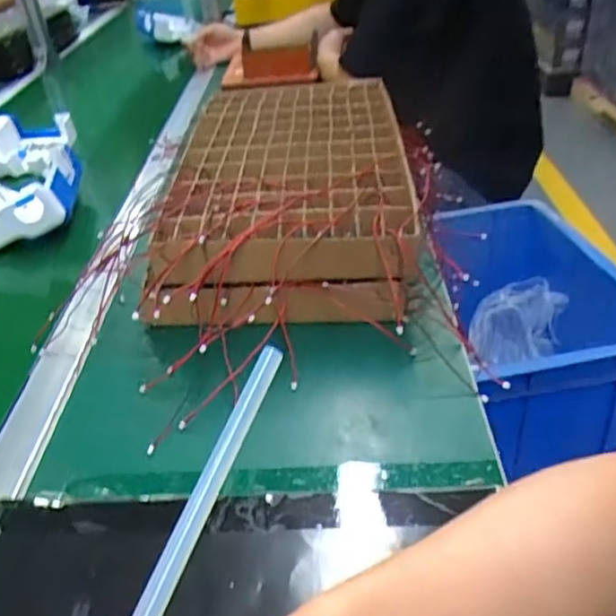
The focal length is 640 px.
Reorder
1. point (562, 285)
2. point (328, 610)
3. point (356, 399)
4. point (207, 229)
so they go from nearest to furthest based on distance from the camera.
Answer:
point (328, 610) → point (356, 399) → point (207, 229) → point (562, 285)

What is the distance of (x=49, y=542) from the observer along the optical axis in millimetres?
430

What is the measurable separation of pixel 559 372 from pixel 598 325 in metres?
0.254

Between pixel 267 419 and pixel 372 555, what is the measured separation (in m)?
0.141

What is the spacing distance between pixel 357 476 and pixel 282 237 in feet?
0.727

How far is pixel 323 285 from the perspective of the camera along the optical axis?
58.3 centimetres

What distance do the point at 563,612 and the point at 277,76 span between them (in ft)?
3.689

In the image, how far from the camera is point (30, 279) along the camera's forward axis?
79.6 cm

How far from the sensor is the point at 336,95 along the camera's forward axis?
88.9 centimetres

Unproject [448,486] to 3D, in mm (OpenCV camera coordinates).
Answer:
(98, 124, 448)

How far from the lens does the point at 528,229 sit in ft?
3.827

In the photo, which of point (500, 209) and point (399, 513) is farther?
point (500, 209)

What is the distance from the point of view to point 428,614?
316 mm

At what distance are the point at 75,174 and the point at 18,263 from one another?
0.169 meters

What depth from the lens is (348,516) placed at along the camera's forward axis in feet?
1.411

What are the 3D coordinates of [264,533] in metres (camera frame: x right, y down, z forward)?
(-0.029, 0.150, 0.423)

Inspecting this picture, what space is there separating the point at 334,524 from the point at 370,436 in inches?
3.55

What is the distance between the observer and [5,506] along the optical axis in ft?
1.483

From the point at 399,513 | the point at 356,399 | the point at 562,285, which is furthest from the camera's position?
the point at 562,285

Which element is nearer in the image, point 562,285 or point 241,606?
point 241,606

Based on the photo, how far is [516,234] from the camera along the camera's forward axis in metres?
1.165

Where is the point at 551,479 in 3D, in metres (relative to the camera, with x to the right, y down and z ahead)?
(0.141, 0.099, 0.376)
